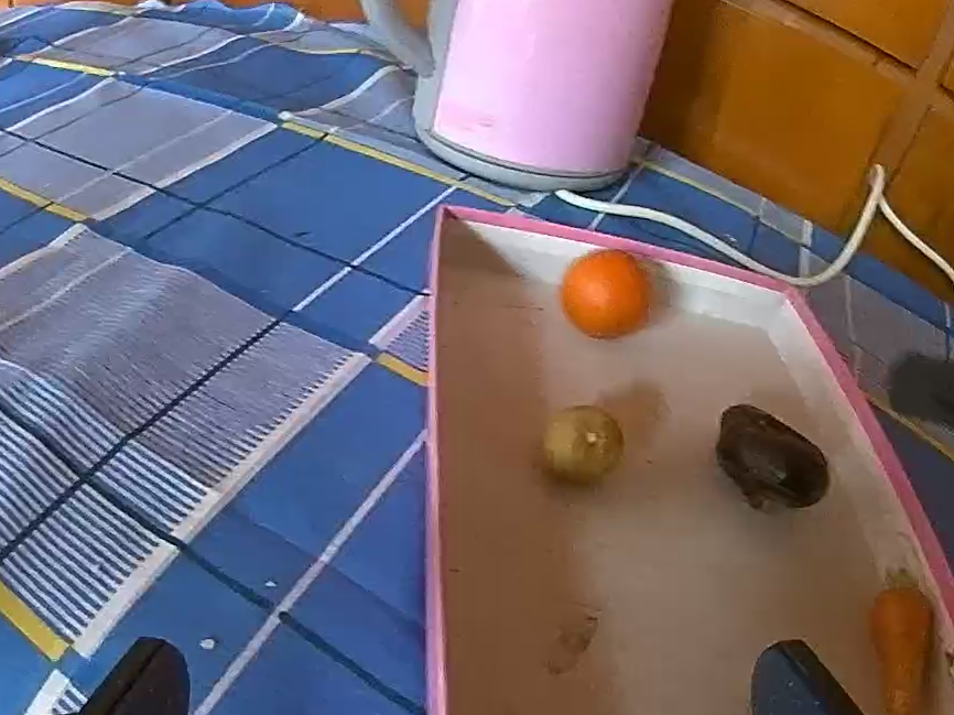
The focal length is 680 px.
Query: An arm moving in from the image's left side grabs the first object it reaches horizontally. Which is it, the carrot at pixel (899,611) or the small orange at pixel (605,293)?
Result: the small orange
Query: To make the carrot at pixel (899,611)'s bounding box enclose the small orange at pixel (605,293) as well, do you extend it on the right or left side?
Result: left
Query: Counting pixel rows from the top of the image, which of the carrot at pixel (899,611) or the small orange at pixel (605,293) has the higher row index?
Result: the carrot
